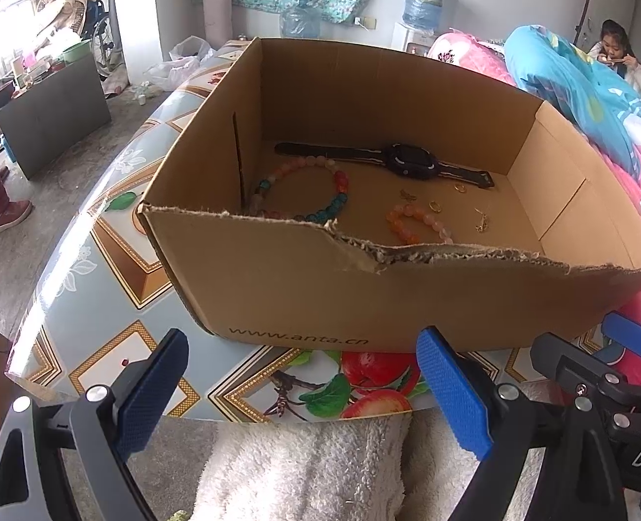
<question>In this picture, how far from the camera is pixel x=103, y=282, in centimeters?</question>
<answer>18.1 cm</answer>
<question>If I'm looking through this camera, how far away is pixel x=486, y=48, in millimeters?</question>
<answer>626 mm</answer>
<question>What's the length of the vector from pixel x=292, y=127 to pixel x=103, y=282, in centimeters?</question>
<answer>23.6 cm</answer>
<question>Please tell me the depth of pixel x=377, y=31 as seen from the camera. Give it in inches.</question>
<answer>64.5 in</answer>
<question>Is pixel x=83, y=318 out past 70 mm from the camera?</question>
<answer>yes</answer>
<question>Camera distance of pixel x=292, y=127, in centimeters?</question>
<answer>29.7 cm</answer>
